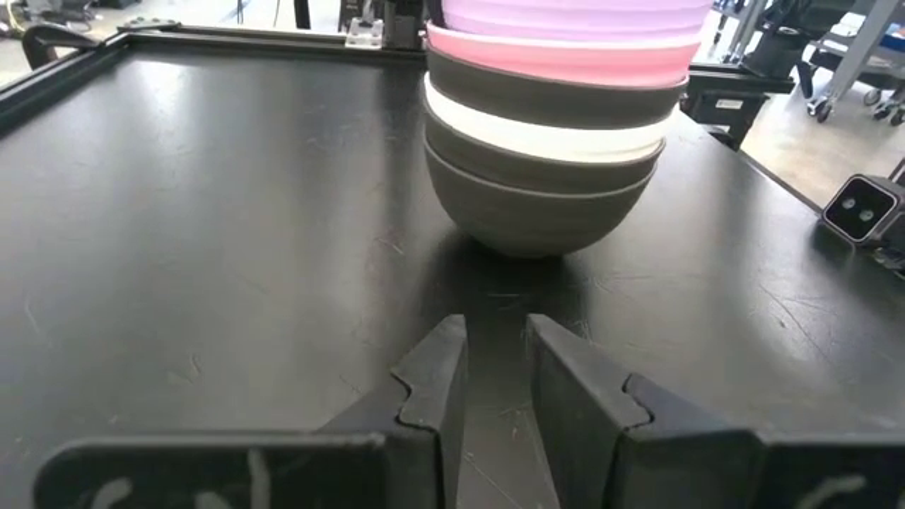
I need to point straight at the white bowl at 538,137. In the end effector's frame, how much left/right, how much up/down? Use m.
Right by 0.029m, up by 0.035m
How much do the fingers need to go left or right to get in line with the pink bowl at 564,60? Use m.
Right by 0.037m
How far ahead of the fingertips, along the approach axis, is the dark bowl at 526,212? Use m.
0.143m
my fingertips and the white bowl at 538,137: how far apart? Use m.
0.140m
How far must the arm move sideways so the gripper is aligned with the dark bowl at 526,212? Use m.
Right by 0.027m
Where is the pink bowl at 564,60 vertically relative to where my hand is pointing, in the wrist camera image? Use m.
Up by 0.069m
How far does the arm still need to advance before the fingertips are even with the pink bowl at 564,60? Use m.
0.123m
